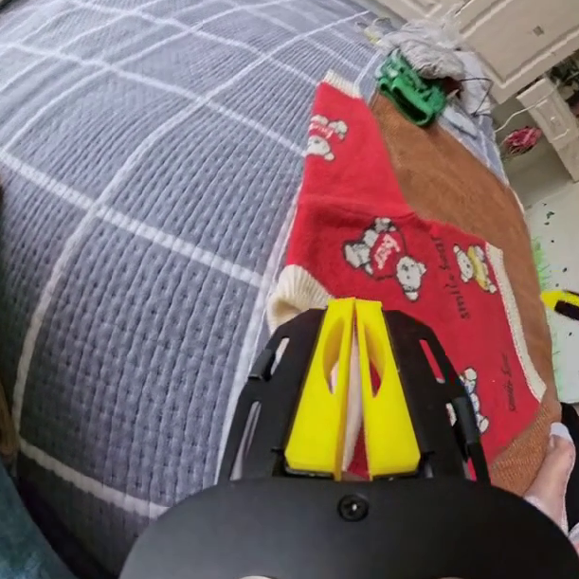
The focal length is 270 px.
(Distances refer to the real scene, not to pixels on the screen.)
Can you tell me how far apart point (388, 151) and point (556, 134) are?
92.77 inches

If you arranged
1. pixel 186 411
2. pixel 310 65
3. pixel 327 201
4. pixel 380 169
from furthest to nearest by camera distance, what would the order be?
pixel 310 65 → pixel 380 169 → pixel 327 201 → pixel 186 411

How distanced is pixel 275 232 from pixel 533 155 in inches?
147.08

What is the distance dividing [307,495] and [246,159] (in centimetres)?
50.3

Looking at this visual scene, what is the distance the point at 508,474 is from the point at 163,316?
2.654 feet

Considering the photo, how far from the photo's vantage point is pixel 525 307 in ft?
2.26

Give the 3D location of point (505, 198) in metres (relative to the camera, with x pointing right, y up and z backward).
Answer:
(1.025, 0.475, -0.970)

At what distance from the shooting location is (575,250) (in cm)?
157.5

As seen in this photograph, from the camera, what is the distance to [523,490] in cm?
40.1

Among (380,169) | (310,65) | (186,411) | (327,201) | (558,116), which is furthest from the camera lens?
(558,116)

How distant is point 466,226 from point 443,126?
60.8 cm

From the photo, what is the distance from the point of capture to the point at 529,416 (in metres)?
0.47

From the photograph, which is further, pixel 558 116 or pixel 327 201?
pixel 558 116

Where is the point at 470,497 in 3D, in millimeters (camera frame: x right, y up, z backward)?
(37, -47, -38)

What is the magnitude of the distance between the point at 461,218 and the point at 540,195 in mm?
2845

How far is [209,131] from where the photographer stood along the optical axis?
0.46 metres

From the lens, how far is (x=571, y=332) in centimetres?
145.1

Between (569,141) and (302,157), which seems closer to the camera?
(302,157)

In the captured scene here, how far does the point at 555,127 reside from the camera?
1263mm

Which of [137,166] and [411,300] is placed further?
[411,300]

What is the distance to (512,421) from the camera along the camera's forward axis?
446 millimetres

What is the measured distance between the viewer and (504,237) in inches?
32.03

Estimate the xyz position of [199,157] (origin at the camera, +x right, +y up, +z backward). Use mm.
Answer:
(-163, 221, -423)
